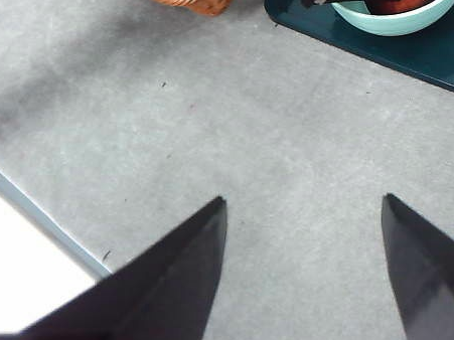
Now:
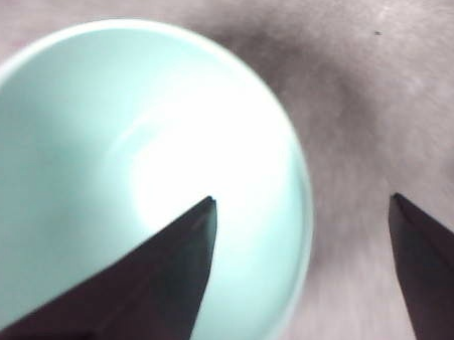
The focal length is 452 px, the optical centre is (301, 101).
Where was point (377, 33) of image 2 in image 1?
[368, 92]
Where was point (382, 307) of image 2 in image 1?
[369, 222]
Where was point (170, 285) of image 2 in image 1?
on the gripper
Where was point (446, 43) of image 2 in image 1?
[400, 95]
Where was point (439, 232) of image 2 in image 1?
on the gripper
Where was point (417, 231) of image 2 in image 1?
on the gripper
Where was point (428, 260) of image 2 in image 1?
on the gripper
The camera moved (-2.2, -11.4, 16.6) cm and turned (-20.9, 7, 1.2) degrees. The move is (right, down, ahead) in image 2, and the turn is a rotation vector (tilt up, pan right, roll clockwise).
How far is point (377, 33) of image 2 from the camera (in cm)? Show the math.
Match in image 1: (368, 92)
Lens distortion: small
Without the rotation = (368, 92) rotated by (20.9, -7, -1.2) degrees = (313, -82)
Shift in y = -82 − 33 = -115 px
Pixels from centre = -82 − 101 = -183 px
Depth = (focal length × move down − pixels from centre × move ahead) / shift = (452 × (-11.4) − (-183) × 16.6) / (-115) = (-5152.8 − (-3037.8)) / (-115) = -2115 / (-115) = 18.4 cm
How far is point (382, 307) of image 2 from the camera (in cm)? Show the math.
Match in image 1: (369, 222)
Lens distortion: small
Without the rotation = (369, 222) rotated by (20.9, -7, -1.2) degrees = (312, 53)
Shift in y = 53 − 307 = -254 px
Pixels from centre = 53 − 101 = -48 px
Depth = (focal length × move down − pixels from centre × move ahead) / shift = (452 × (-11.4) − (-48) × 16.6) / (-254) = (-5152.8 − (-796.8)) / (-254) = -4356 / (-254) = 17.1 cm
